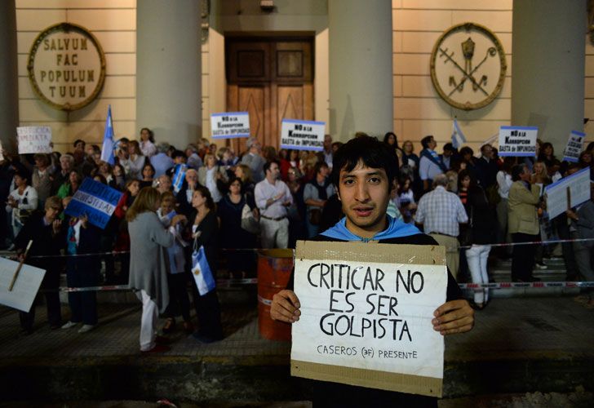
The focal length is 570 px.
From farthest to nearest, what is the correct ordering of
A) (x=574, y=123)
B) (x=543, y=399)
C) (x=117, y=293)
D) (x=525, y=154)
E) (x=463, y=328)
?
1. (x=574, y=123)
2. (x=525, y=154)
3. (x=117, y=293)
4. (x=543, y=399)
5. (x=463, y=328)

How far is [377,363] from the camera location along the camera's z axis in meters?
2.54

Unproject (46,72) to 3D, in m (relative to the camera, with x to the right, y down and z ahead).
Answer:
(-6.85, -3.60, 15.62)

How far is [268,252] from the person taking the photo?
756cm

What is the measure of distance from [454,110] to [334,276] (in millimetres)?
14682

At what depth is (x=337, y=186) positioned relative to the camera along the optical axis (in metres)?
2.83

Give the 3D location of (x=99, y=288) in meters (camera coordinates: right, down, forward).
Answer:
(-2.76, 1.18, 8.02)

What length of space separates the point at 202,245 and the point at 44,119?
418 inches

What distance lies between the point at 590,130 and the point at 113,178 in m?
13.5

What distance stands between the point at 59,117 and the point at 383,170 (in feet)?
48.9

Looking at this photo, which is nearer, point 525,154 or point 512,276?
point 512,276

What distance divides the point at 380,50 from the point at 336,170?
10.2 meters

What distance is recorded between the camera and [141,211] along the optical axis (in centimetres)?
718

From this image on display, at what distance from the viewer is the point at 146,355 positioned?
6.54 metres

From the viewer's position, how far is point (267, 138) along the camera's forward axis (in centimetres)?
1669

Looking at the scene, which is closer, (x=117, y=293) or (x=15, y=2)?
(x=117, y=293)

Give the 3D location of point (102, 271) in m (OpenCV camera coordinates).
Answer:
(-3.34, 1.15, 9.81)

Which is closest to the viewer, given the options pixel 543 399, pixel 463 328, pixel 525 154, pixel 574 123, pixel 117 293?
pixel 463 328

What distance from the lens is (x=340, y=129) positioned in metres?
12.8

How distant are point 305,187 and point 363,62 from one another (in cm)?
359

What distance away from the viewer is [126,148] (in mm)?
11172

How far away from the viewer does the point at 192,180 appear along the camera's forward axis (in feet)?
32.1

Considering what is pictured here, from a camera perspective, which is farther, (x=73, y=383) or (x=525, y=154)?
(x=525, y=154)
